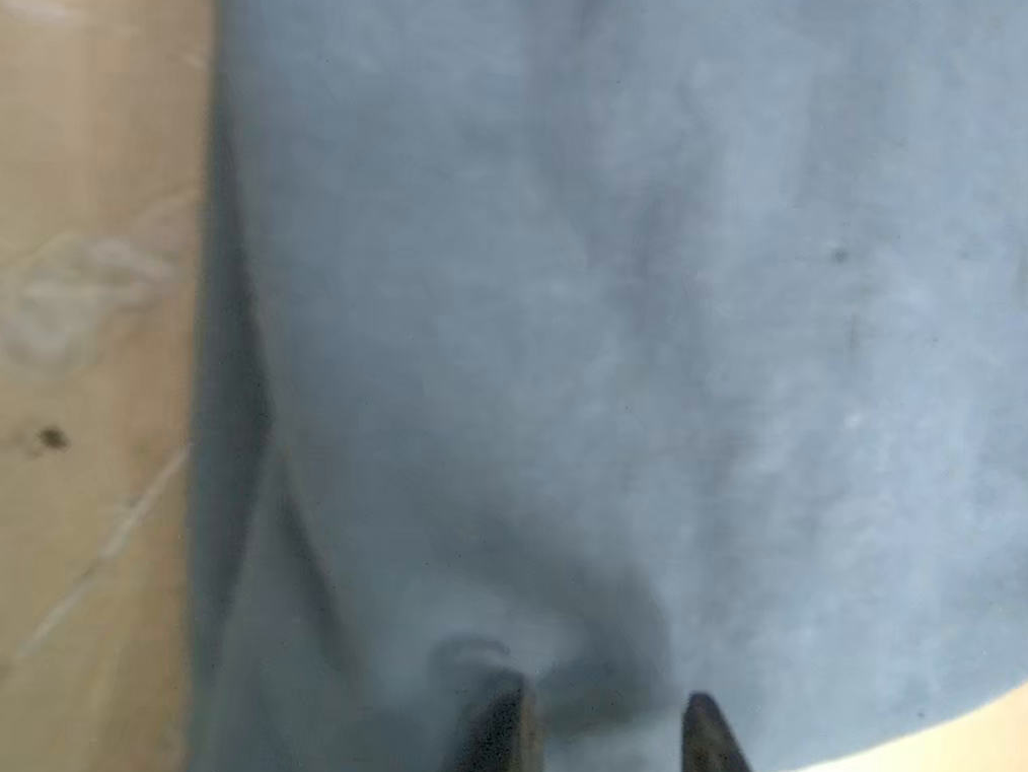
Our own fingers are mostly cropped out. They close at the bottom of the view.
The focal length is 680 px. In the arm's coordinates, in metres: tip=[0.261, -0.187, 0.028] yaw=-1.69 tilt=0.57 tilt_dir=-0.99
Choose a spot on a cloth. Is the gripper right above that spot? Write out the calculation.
Cloth: pixel (774, 95)
Going straight down, the gripper lands at: (558, 664)
Gap right in the image: about 0.025 m
Gap up in the image: about 0.082 m
Image right, in the arm's axes = (cos(yaw), sin(yaw)) = (cos(-1.69), sin(-1.69)) = (-0.119, -0.993)
Image up, in the arm's axes = (-sin(yaw), cos(yaw)) = (0.993, -0.119)
Move = gap right * image right + gap up * image up = 0.025 * (-0.119, -0.993) + 0.082 * (0.993, -0.119) = (0.078, -0.035) m
Goal = tip + move = (0.261, -0.187) + (0.078, -0.035) = (0.339, -0.222) m
Distance to move = sqrt(0.078^2 + (-0.035)^2) = 0.085 m
Lined up (within 0.02 m)? 0.085 >= 0.02, so no
